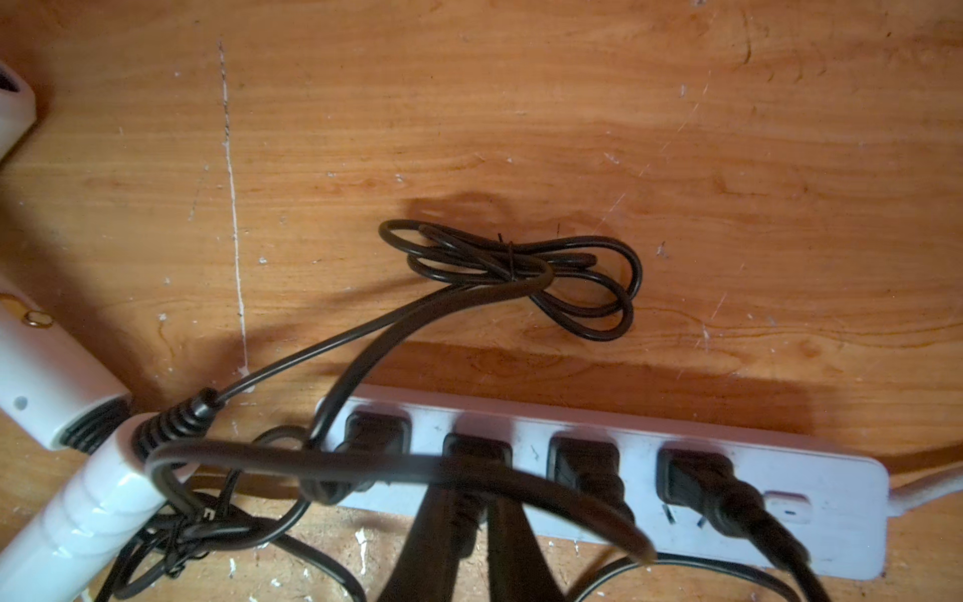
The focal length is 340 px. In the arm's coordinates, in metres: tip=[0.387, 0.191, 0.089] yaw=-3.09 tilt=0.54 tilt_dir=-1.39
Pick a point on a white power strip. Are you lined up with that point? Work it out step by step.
White power strip: pixel (834, 484)
Going straight down, the gripper lands at: (480, 438)
Offset right in the picture ≈ 0.135 m
Offset up in the picture ≈ -0.014 m
Picture right, in the arm's axes = (cos(yaw), sin(yaw)) = (cos(-3.09), sin(-3.09)) = (-0.999, -0.052)
Picture up, in the arm's axes = (-sin(yaw), cos(yaw)) = (0.052, -0.999)
Move = offset right × picture right + offset up × picture up = 0.135 × (-0.999, -0.052) + (-0.014) × (0.052, -0.999) = (-0.136, 0.007) m
Goal = tip + move = (0.387, 0.191) + (-0.136, 0.007) = (0.251, 0.198) m
Length of the move = √((-0.136)² + 0.007²) = 0.136 m
Lined up (within 0.02 m)? 0.136 ≥ 0.02, so no
